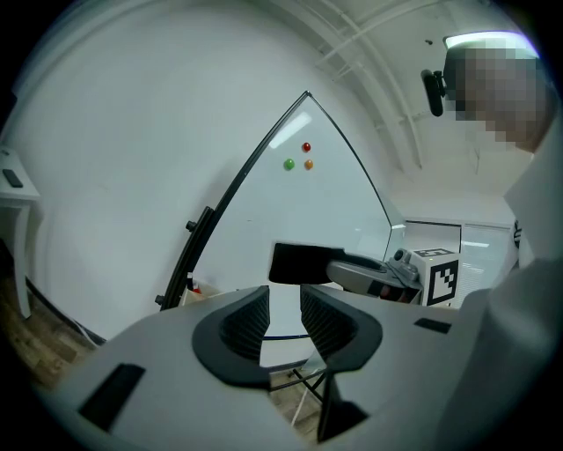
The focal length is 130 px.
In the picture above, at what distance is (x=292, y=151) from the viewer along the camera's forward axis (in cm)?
38.0

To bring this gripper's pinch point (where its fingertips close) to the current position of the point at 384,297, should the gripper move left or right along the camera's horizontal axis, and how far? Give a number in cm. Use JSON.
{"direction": "right", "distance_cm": 11.7}

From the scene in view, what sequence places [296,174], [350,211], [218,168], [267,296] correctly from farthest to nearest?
[350,211] → [296,174] → [218,168] → [267,296]

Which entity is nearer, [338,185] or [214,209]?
[214,209]

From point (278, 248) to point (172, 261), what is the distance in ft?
0.860

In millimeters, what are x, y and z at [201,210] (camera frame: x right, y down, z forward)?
(-181, -28, 271)

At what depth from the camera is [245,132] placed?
0.304 metres

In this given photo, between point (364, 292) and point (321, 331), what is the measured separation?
0.099 metres

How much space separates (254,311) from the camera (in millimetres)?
83

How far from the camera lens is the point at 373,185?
2.342 feet

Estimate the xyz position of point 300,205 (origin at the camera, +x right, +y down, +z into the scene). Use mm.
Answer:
(56, -56, 410)

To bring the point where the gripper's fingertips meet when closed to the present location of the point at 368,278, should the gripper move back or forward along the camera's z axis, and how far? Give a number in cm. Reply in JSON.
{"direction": "forward", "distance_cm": 2.5}

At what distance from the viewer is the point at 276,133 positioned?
1.140 feet

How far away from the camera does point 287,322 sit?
429 mm

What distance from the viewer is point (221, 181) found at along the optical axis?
0.287 m

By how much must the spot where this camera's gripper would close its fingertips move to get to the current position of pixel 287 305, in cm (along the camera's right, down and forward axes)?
(0.8, 23.0, 30.8)

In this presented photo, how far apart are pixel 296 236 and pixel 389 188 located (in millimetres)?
2379

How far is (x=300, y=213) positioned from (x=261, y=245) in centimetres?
15.6

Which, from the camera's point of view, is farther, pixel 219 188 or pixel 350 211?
pixel 350 211

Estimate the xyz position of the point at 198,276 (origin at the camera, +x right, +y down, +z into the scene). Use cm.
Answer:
(-19.8, 12.4, 27.0)

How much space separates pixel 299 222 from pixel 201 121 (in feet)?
1.264

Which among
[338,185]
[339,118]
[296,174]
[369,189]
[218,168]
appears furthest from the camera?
[339,118]

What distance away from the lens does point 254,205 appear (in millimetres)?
333

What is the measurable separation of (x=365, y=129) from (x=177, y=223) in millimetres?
2258

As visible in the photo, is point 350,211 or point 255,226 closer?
point 255,226

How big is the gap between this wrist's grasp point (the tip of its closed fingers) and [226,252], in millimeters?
241

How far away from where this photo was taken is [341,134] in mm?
516
